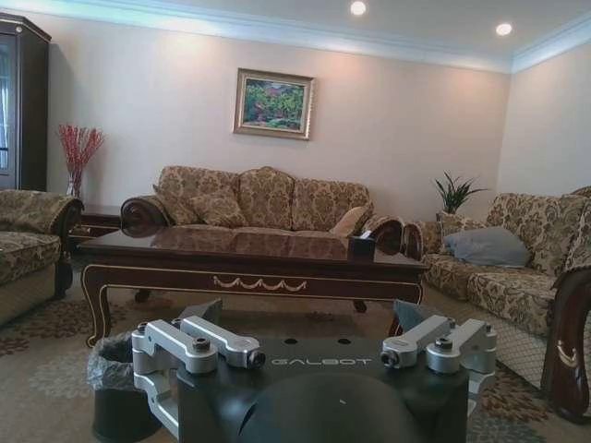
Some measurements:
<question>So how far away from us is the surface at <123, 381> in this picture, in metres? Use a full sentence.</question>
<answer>The surface at <123, 381> lies at roughly 1.064 m from the camera.</answer>
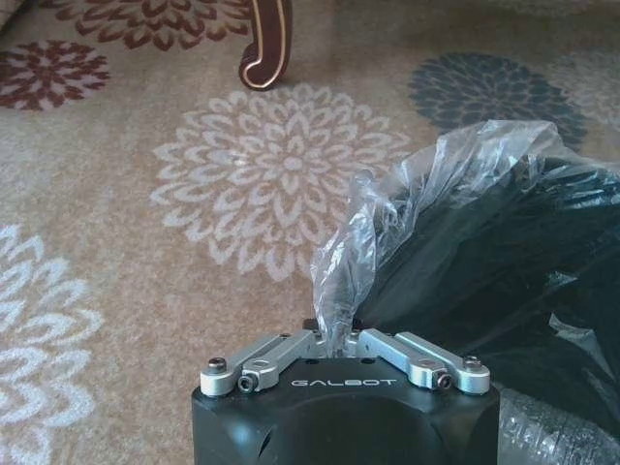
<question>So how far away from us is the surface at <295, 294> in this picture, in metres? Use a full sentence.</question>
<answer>The surface at <295, 294> lies at roughly 0.509 m from the camera.</answer>
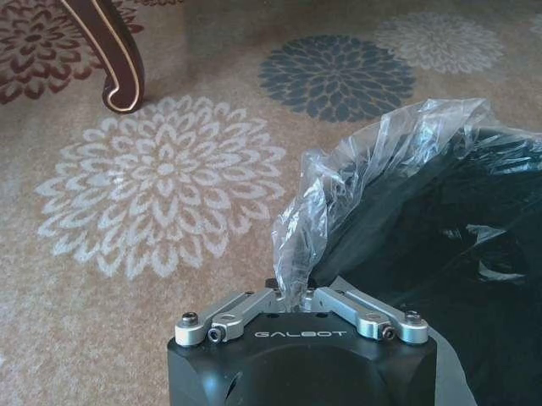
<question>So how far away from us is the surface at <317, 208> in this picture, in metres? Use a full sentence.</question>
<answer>The surface at <317, 208> lies at roughly 0.171 m from the camera.</answer>
